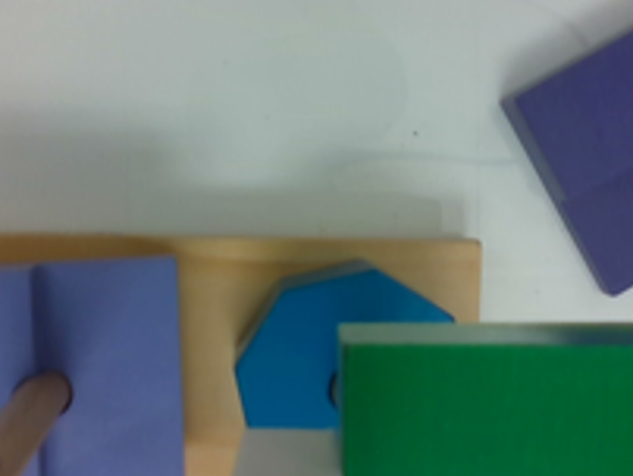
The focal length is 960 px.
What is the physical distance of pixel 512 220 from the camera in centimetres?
34.5

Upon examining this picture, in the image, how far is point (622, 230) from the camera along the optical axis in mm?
338

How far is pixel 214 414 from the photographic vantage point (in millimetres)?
324

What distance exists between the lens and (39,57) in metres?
0.328

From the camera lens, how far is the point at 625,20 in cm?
34.2

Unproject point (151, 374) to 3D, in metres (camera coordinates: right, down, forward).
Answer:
(-0.049, 0.041, 0.291)

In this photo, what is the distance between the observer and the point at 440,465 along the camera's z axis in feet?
0.342

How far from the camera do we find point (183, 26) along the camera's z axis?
0.331 meters

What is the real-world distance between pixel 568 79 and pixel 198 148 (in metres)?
0.129

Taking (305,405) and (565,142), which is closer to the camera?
(305,405)

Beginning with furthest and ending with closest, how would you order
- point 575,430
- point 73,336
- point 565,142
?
point 565,142
point 73,336
point 575,430

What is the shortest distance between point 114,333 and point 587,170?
16.6cm

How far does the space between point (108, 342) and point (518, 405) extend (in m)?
0.205

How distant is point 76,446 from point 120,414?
1.6 cm

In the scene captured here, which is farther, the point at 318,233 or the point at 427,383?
the point at 318,233

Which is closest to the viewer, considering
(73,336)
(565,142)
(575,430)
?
(575,430)

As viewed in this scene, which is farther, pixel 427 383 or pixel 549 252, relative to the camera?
pixel 549 252

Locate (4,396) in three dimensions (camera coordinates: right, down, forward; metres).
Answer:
(-0.089, 0.045, 0.278)

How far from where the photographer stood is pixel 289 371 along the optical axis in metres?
0.295

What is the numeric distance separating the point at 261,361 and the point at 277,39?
114 mm

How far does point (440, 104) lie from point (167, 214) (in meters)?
0.104

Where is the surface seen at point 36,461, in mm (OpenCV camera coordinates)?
(-81, 64, 281)

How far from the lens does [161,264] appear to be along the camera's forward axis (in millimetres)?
289
